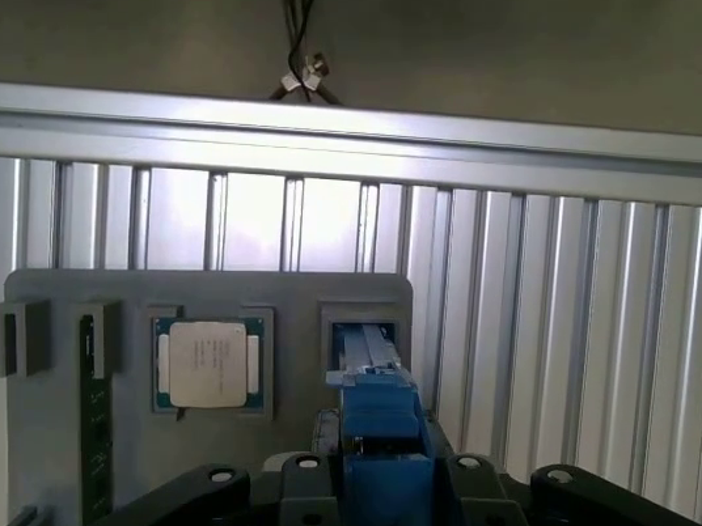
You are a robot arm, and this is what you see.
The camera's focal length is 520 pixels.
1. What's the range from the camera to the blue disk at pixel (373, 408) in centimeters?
12.7
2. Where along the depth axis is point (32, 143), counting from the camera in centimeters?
25.8
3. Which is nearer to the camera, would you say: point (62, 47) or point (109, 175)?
point (109, 175)
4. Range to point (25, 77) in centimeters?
103.8
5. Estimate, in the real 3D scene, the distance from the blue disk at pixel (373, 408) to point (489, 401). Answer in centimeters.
17.5
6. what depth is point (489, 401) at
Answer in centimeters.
28.3
